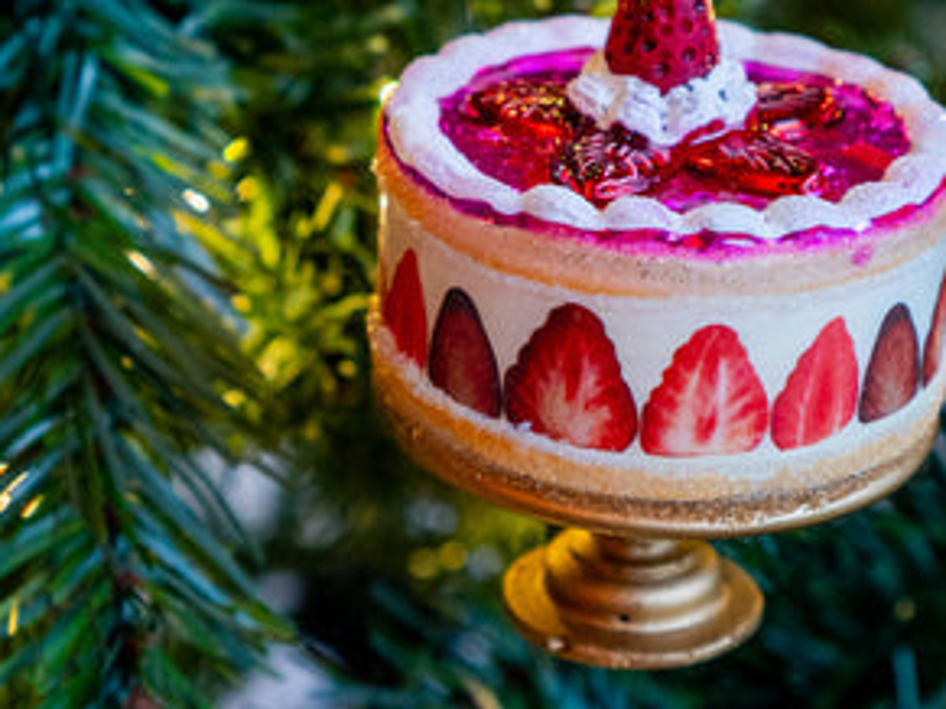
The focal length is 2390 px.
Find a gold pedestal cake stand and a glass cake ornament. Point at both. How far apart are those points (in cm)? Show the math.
Gold pedestal cake stand: at (645, 541), depth: about 33.4 cm
Glass cake ornament: at (664, 300), depth: about 29.7 cm
Difference across the image: about 3.5 cm
Depth difference = 33.4 - 29.7 = 3.7 cm
Total distance = sqrt(difference across the image^2 + depth difference^2) = sqrt(3.5^2 + 3.7^2) = 5.1 cm
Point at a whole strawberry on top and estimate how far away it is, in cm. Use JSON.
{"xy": [664, 17], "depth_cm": 31.2}
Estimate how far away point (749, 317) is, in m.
0.30
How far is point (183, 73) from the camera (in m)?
0.34
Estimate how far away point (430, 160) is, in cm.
31.1
